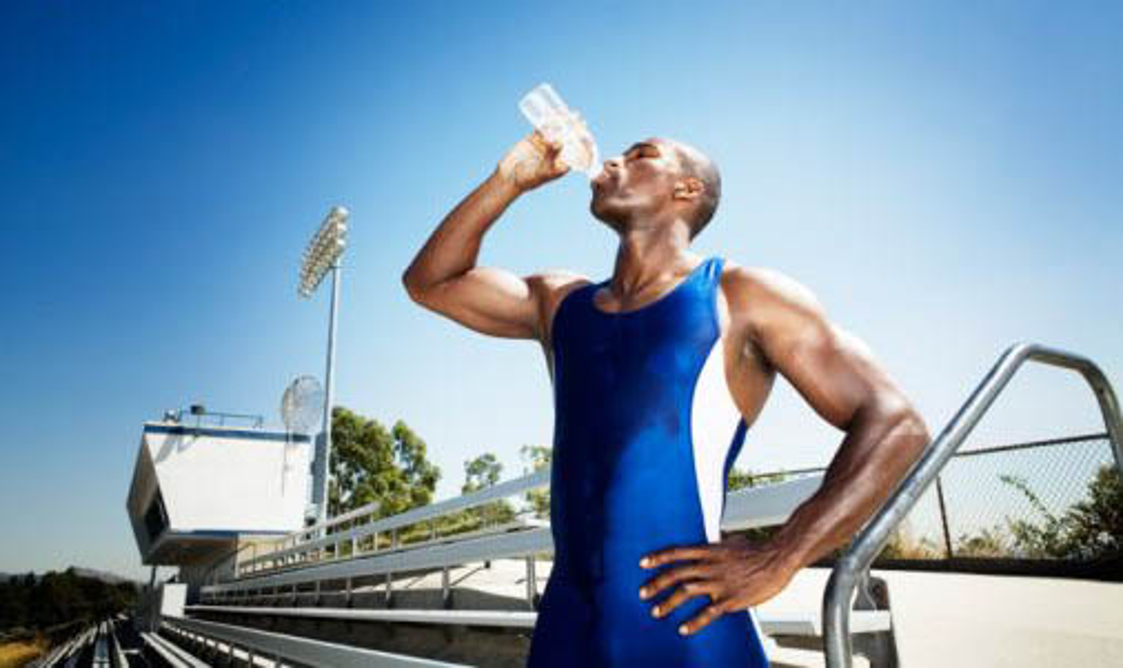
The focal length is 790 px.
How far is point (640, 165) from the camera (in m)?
1.46
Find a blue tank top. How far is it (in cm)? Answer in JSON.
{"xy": [640, 427], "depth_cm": 130.7}
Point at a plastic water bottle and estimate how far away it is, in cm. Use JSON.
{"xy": [562, 129], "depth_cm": 152.0}
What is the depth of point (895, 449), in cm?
120.2
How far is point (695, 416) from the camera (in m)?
1.30
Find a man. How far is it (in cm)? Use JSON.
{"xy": [664, 411], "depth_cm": 130.3}
